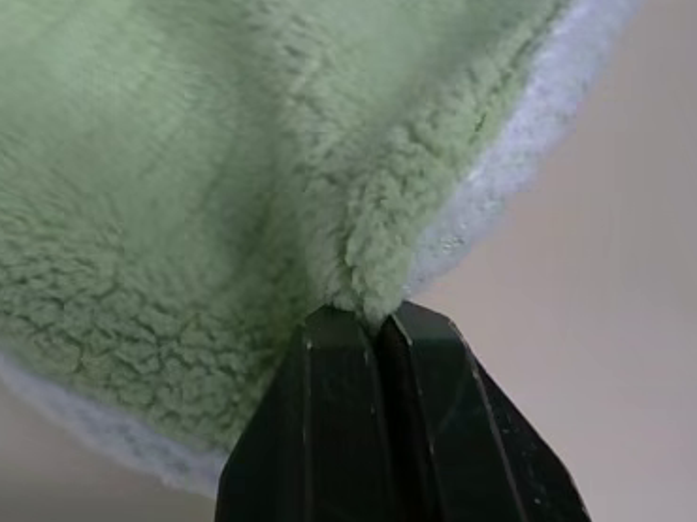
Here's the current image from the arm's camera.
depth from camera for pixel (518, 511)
Estimated at 2.5 in.

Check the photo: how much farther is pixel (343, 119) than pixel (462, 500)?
It's 1.6 in deeper.

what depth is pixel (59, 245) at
It's about 4.1 in away.

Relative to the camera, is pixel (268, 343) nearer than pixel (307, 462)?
Nope

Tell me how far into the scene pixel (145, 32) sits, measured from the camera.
4.9 in or so.

